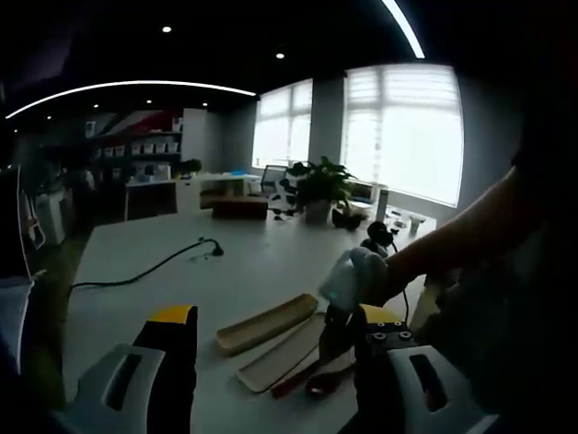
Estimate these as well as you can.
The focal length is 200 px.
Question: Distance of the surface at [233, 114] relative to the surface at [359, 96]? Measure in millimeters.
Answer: The distance is about 4135 mm.

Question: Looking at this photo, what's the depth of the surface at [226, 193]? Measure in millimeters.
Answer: 3834 mm from the camera.

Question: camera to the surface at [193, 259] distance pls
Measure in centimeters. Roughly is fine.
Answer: Depth: 57 cm.

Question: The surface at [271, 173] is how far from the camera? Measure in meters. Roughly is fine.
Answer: I'd say 3.32 m.

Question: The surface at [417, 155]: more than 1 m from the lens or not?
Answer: Yes.

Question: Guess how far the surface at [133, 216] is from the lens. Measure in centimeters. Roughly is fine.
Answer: Maybe 307 cm.

